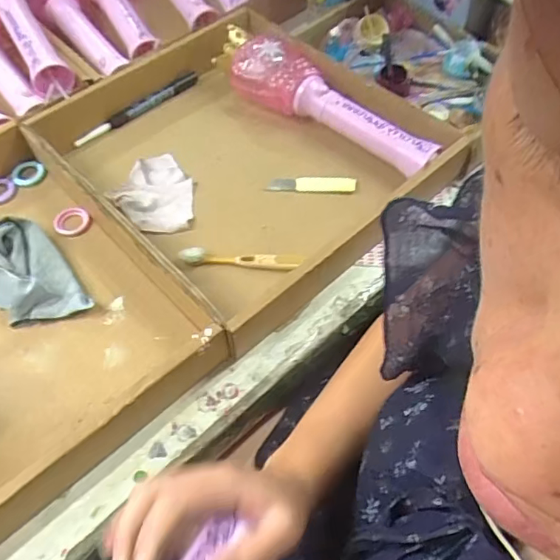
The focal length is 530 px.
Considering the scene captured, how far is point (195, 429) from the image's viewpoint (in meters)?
0.46

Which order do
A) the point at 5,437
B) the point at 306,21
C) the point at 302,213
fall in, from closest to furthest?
the point at 5,437 → the point at 302,213 → the point at 306,21

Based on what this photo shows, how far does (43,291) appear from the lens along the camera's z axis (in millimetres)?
507

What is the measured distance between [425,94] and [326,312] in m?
0.35

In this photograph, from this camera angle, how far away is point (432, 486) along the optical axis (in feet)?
0.92

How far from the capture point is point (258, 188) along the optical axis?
23.85 inches

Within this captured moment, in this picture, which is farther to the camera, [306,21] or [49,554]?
[306,21]

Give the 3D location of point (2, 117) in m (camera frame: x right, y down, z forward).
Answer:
(-0.322, -0.188, 0.612)

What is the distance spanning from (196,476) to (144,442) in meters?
0.15

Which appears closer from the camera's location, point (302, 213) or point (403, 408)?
point (403, 408)

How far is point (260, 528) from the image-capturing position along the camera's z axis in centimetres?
29.8

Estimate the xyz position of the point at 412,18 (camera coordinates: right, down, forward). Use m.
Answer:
(0.188, -0.370, 0.746)

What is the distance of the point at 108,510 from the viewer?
42.4 cm

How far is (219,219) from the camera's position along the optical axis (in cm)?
58.0

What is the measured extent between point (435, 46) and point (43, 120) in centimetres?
52.2

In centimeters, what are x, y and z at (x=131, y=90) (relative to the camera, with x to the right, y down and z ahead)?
(-19.2, -24.6, 68.6)

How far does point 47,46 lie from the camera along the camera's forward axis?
661 mm

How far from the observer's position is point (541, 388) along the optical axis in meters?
0.07

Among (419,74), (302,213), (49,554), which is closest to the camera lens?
(49,554)

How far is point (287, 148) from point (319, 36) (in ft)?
0.65

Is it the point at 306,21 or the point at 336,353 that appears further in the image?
the point at 306,21

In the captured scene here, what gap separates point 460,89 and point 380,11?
0.18 meters

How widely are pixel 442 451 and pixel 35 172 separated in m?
0.55
